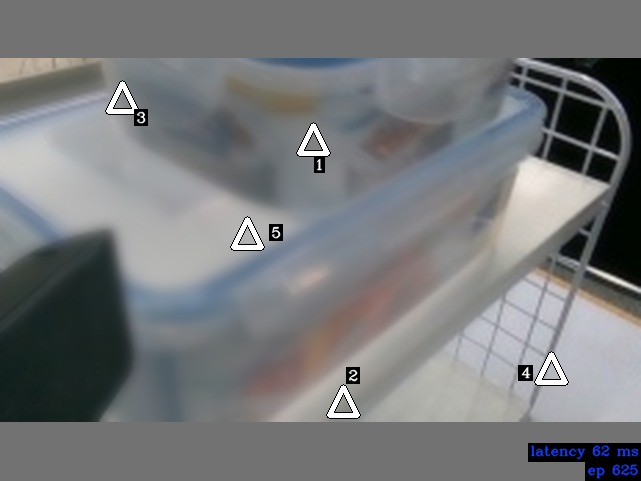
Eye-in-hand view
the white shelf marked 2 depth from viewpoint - 8 inches.
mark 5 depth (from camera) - 6 inches.
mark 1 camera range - 6 inches.
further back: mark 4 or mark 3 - Mark 4.
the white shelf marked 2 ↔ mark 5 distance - 3 inches.
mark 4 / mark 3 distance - 17 inches.
